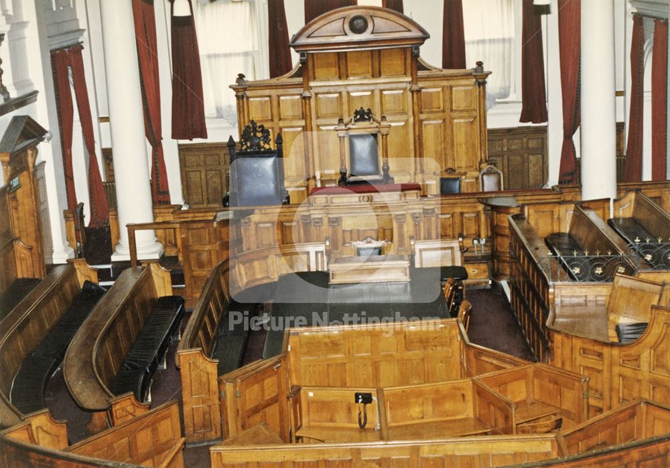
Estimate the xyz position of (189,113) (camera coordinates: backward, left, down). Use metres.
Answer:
(-14.98, 2.45, -2.04)

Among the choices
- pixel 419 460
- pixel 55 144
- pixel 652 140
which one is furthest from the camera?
pixel 652 140

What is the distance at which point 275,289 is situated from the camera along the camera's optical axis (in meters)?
10.0

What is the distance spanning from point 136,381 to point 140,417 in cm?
140

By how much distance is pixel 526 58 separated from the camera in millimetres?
14930

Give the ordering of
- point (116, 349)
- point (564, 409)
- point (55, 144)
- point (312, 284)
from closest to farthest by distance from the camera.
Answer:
point (564, 409), point (116, 349), point (312, 284), point (55, 144)

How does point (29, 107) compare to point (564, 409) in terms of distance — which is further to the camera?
point (29, 107)

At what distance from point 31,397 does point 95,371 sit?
0.71 m

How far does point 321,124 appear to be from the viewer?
13.5 meters

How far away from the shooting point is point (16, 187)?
394 inches

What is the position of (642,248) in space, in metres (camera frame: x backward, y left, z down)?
(-9.42, -3.27, 0.16)

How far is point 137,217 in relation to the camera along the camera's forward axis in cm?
1195

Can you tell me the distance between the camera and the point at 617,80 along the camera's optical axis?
15031 mm

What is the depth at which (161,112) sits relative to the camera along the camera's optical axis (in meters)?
15.2

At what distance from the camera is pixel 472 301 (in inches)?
424

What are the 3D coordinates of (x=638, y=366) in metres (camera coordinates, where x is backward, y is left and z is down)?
(-7.20, -2.46, 1.08)

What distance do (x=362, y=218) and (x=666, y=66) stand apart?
18.6ft

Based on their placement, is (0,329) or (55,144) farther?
(55,144)

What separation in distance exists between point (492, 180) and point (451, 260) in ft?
10.1

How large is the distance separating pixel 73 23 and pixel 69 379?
334 inches

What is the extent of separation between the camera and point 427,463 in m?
5.75

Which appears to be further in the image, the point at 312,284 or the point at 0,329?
the point at 312,284

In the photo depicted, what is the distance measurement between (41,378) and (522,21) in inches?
412
